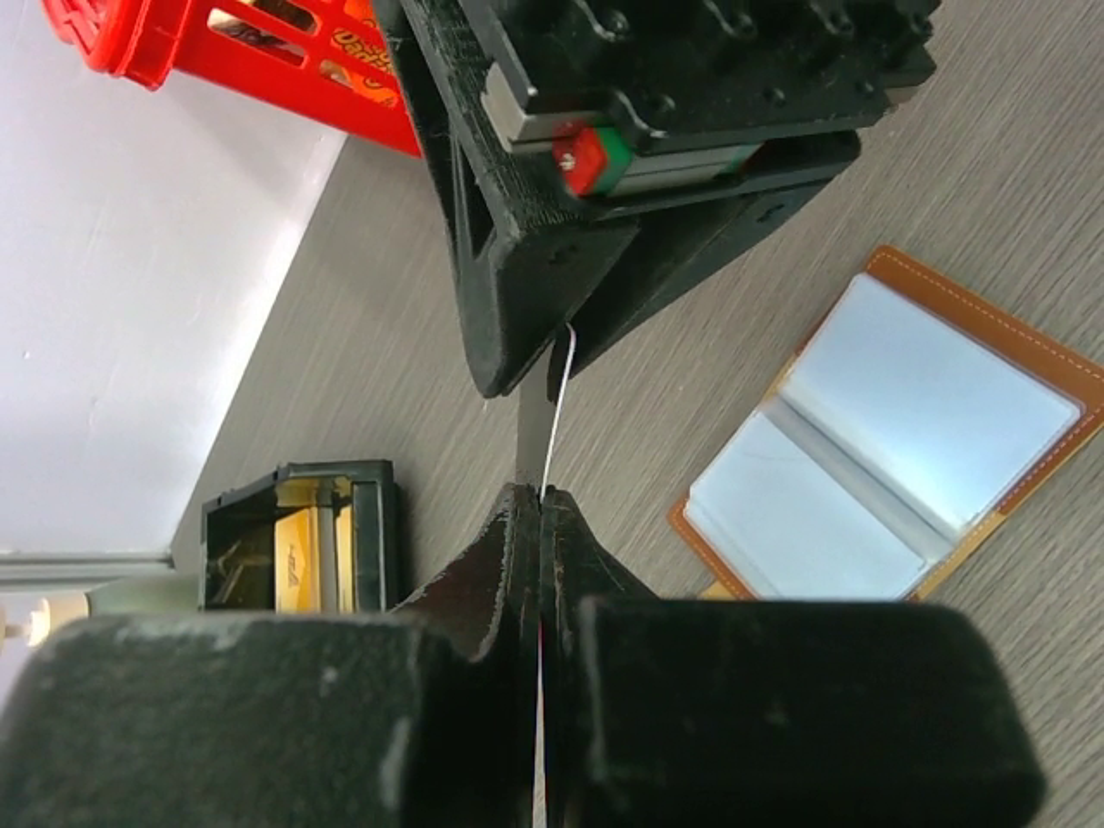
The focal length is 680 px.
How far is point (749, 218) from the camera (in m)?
0.12
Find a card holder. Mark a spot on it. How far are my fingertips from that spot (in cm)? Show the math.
Where the fingertips would meet: pixel (538, 500), depth ≈ 14.9 cm
Card holder: pixel (922, 413), depth ≈ 25.7 cm
Ahead = object depth − fingertip depth = 25.7 − 14.9 = 10.8 cm
Right of the fingertips ≈ 14.4 cm
Down from the fingertips ≈ -2.0 cm
Distance = √(ahead² + right² + down²) = √(10.8² + 14.4² + (-2.0)²) = 18.1 cm
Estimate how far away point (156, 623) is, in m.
0.03
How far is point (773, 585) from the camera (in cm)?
28.6
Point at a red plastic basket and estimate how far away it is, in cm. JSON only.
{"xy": [323, 69], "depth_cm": 31.0}
